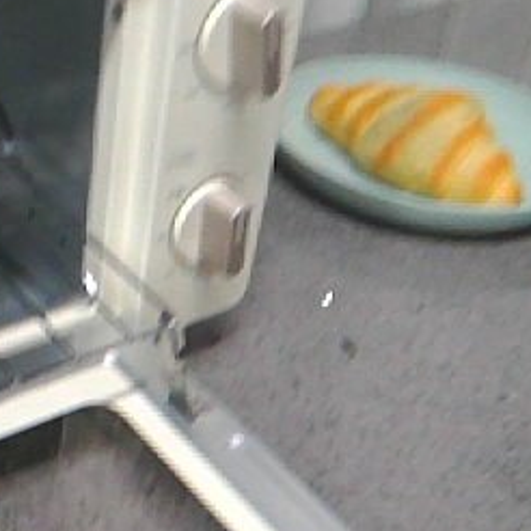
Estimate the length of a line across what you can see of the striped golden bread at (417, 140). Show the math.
Physical size ~ 11.2 cm
Opposite edges: (322, 130), (506, 151)
Size in the image = sqrt((506 - 322)**2 + (151 - 130)**2) = 185 px
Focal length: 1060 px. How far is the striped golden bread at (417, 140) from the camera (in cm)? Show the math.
Depth = focal length * physical size / size in the image = 1060 * 11.2 / 185 = 64.2 cm
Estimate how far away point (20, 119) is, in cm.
43.2
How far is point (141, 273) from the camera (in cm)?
41.0
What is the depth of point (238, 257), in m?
0.41
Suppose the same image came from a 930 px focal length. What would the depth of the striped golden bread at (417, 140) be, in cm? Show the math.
Depth = focal length * physical size / size in the image = 930 * 11.2 / 185 = 56.3 cm
